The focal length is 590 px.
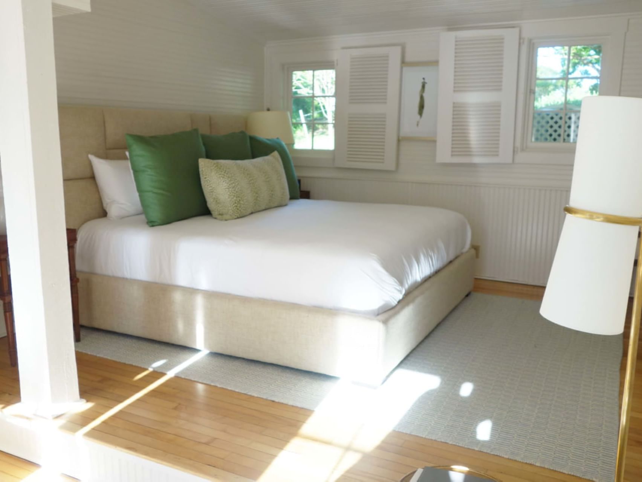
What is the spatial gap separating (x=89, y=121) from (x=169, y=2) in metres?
1.37

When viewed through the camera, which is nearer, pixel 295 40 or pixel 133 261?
pixel 133 261

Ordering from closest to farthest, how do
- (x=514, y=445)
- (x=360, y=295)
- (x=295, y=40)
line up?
(x=514, y=445) → (x=360, y=295) → (x=295, y=40)

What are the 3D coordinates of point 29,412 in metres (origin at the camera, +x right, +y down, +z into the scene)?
(-1.20, 0.70, 2.42)

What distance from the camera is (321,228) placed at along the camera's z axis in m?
3.27

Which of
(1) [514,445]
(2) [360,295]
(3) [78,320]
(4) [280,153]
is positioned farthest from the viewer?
(4) [280,153]

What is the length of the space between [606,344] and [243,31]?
3921 mm

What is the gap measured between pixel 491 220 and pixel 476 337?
1.71 metres

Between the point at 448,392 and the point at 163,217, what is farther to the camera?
the point at 163,217

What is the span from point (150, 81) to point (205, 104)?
65 cm

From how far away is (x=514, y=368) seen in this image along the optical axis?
3045mm

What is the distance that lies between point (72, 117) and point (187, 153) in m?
0.71

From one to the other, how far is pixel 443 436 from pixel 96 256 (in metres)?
2.18

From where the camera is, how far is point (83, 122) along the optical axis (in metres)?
3.59

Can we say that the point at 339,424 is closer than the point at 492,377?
Yes

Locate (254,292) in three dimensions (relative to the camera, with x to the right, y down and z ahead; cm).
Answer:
(-33, 26, 295)

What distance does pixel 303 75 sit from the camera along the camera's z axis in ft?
18.8

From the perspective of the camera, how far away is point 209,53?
4.93 metres

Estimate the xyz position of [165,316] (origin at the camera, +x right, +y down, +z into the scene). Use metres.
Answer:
(-0.84, 0.41, 3.18)

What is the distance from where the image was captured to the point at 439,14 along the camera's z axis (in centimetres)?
458

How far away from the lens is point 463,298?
427 cm

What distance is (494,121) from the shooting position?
4758 millimetres

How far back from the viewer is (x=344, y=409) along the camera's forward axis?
257cm
